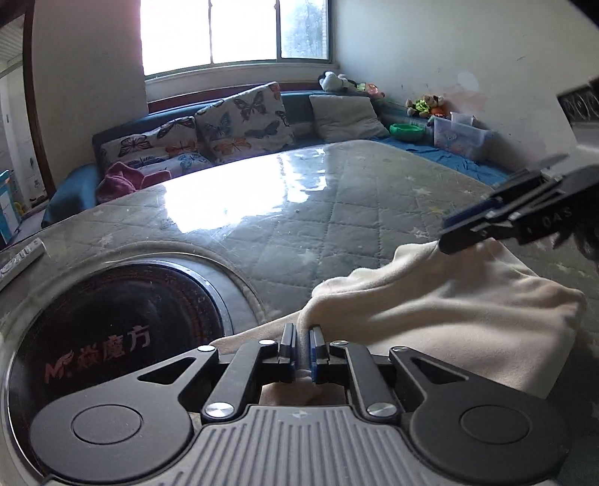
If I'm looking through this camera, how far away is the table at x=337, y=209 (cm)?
32.6
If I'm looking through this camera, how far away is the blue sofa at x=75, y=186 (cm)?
88.1
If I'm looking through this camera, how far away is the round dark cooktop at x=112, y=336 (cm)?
18.2
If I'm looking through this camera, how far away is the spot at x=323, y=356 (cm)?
10.8
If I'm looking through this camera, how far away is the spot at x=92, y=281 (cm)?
23.3
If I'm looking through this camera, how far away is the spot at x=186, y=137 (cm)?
142.7
